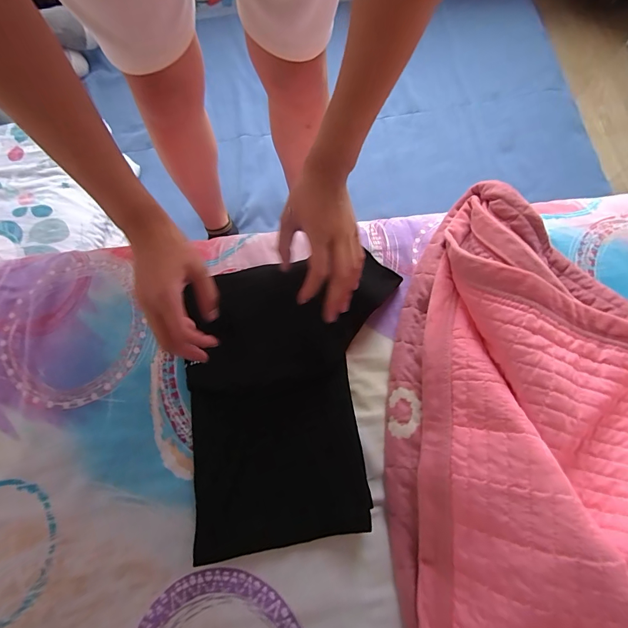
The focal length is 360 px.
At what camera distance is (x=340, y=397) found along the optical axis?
46.8cm

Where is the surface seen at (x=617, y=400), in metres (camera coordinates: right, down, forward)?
(0.333, 0.094, 0.400)

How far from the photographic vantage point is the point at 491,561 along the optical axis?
349mm

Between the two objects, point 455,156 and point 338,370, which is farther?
point 455,156

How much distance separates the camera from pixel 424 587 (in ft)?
1.257

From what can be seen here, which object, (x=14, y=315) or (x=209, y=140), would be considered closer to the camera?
(x=14, y=315)

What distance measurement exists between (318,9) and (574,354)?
554 millimetres

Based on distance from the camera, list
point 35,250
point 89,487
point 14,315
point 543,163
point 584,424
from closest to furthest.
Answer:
point 584,424, point 89,487, point 14,315, point 35,250, point 543,163

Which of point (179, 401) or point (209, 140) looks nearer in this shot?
point (179, 401)

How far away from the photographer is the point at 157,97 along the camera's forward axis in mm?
583

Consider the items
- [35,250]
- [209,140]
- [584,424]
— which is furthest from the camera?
[35,250]

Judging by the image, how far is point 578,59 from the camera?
142.3 centimetres

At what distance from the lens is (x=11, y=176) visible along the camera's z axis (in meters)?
0.893

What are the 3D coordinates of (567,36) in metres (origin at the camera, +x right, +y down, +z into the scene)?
(1.020, -1.120, 1.471)

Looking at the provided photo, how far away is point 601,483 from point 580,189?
986 millimetres

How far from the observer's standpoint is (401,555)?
406mm

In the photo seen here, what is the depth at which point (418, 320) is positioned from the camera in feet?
1.585

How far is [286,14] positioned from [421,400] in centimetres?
55.4

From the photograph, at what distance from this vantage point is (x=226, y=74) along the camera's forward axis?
4.086 ft

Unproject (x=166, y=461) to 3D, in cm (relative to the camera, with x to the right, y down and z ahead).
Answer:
(-18.1, 18.1, 44.8)

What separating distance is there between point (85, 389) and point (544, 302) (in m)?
0.556

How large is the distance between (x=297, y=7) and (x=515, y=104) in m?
1.035

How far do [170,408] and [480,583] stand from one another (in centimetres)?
39.1
